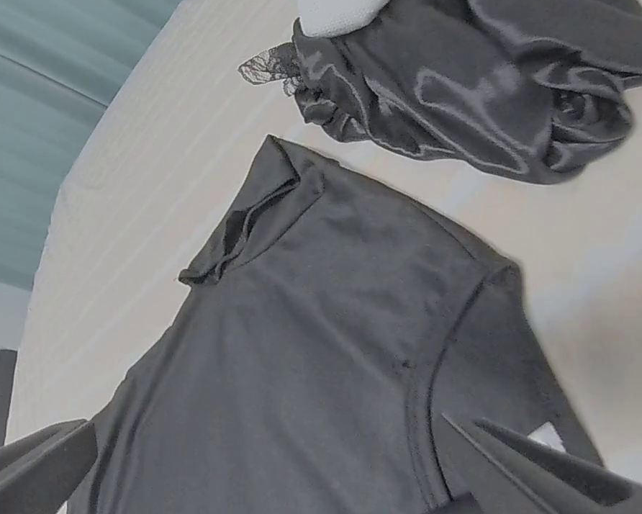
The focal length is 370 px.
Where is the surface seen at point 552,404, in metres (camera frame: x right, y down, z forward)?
(0.096, 0.060, 0.139)

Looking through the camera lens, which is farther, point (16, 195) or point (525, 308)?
point (16, 195)

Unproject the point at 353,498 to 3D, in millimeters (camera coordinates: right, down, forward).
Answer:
(20, 124, 176)

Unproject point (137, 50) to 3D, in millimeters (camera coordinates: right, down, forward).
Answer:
(-726, -847, 1271)

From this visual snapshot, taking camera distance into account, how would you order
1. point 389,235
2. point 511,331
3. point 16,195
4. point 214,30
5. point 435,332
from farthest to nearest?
point 16,195 > point 214,30 > point 389,235 > point 435,332 > point 511,331

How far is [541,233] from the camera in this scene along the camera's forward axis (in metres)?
0.168

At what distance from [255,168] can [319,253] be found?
0.117 metres

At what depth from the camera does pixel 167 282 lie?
1.294 ft

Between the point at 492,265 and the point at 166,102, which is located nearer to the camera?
the point at 492,265

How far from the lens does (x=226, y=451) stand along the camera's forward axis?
242 mm

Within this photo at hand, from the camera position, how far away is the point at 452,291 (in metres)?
0.180

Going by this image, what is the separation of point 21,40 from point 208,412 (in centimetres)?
164.4

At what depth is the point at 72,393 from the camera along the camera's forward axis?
1.654ft

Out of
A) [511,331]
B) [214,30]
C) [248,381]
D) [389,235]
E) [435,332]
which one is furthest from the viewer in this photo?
[214,30]

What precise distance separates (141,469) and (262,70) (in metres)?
0.370

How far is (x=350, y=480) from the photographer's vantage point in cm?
18.0

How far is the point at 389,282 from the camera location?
0.676ft

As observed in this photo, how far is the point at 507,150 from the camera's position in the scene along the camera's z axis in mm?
171

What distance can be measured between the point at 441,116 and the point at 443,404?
14.5 cm

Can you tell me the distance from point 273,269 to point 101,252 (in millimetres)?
511

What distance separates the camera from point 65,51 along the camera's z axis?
115.1 cm

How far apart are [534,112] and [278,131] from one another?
0.235 metres

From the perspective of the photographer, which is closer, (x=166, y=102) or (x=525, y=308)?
(x=525, y=308)
